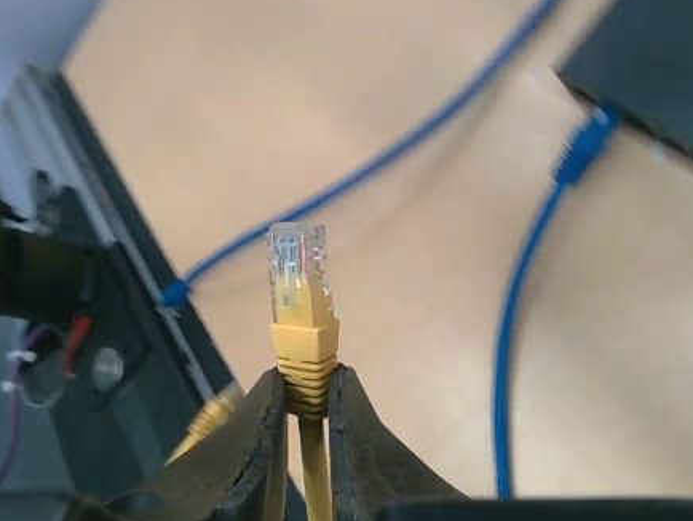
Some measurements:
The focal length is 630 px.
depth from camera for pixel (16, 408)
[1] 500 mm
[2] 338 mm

[1] 500 mm

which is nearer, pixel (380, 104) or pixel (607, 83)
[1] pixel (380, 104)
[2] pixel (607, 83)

[2] pixel (607, 83)

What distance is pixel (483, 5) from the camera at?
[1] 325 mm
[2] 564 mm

[1] 325 mm

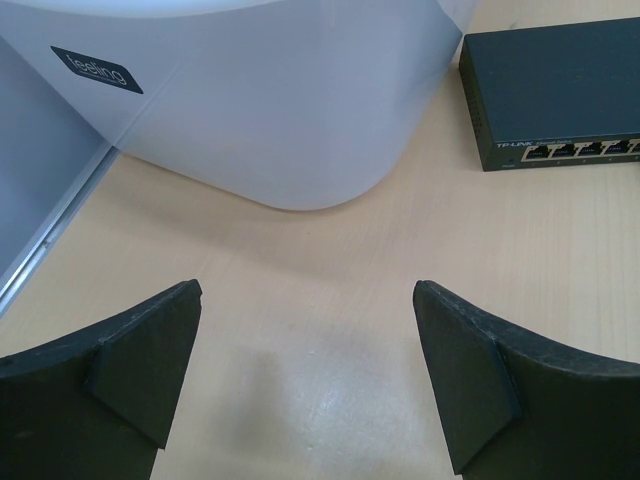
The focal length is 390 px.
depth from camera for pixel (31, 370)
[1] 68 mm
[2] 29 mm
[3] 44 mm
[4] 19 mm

[1] 68 mm

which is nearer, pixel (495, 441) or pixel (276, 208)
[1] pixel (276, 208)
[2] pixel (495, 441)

[2] pixel (495, 441)

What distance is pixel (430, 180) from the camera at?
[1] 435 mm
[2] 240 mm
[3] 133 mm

[2] 240 mm

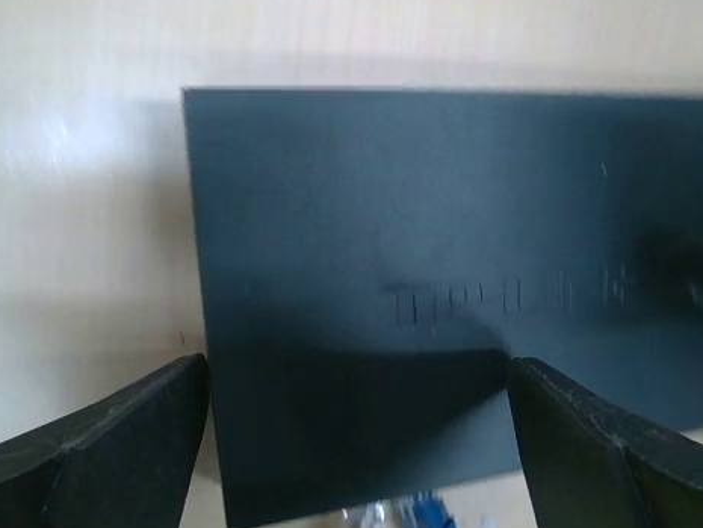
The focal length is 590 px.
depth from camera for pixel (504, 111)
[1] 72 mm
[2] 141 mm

[2] 141 mm

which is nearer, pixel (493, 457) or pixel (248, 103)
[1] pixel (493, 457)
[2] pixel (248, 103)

[2] pixel (248, 103)

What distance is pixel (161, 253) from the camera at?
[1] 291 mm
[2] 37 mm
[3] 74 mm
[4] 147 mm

[4] 147 mm

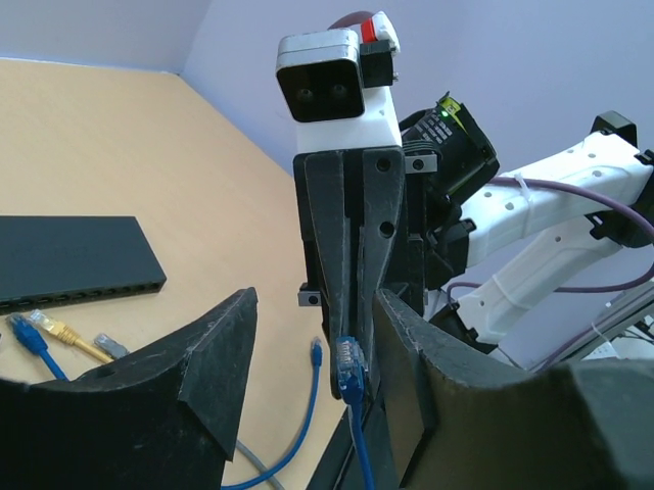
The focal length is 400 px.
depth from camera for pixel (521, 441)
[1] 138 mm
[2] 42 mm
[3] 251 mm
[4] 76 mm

[2] 42 mm

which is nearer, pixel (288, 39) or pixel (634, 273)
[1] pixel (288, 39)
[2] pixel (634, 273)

[1] pixel (288, 39)

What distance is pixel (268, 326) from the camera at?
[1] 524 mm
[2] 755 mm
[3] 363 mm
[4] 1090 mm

[1] 524 mm

